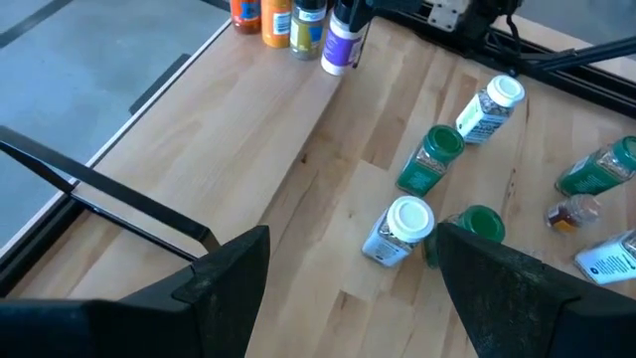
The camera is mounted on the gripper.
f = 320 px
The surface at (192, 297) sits 6.0 cm from the camera.
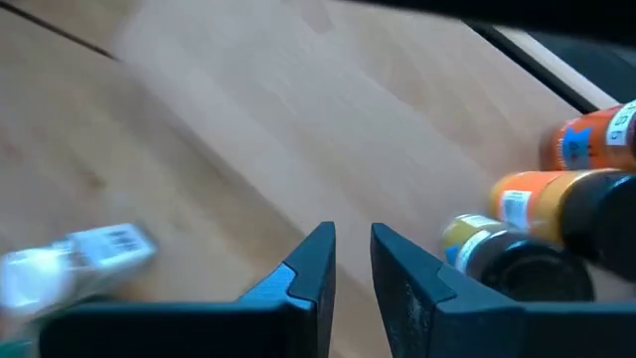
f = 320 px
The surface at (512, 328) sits 3.8 cm from the camera.
